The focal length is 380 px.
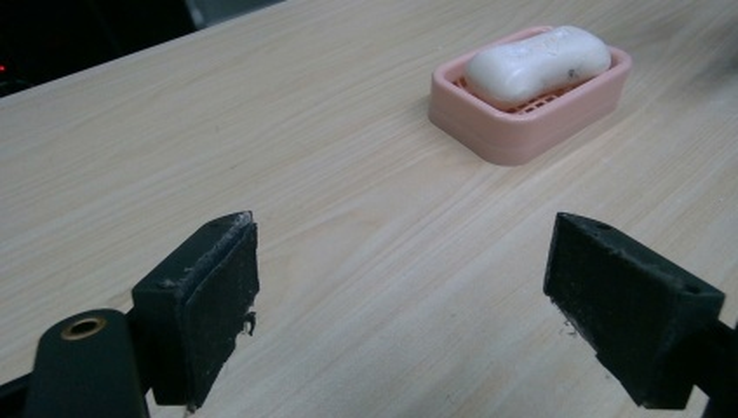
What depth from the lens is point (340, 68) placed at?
340 millimetres

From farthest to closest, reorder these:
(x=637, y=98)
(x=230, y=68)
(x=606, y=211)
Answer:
1. (x=230, y=68)
2. (x=637, y=98)
3. (x=606, y=211)

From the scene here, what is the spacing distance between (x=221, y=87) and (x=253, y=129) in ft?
0.254

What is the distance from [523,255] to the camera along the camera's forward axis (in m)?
0.198

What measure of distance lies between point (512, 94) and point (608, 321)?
0.182m

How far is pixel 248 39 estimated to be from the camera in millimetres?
398

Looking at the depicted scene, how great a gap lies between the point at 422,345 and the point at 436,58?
26.2 centimetres

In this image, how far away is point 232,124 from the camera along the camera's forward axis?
11.70 inches

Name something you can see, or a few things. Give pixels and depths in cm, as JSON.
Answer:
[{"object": "dish", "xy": [524, 131], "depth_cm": 22.9}]

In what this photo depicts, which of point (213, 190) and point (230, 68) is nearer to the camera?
point (213, 190)

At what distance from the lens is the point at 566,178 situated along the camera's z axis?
0.231 m

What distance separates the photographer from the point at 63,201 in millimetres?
255

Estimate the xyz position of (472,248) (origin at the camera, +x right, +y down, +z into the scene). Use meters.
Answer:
(0.056, 0.021, 0.204)

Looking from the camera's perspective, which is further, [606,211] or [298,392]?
[606,211]

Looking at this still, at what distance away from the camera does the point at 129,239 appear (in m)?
0.228

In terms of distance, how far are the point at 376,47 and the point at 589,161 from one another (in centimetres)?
21.9

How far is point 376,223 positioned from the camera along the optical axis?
0.723ft

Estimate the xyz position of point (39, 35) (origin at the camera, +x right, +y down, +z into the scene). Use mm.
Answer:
(-702, -369, 799)
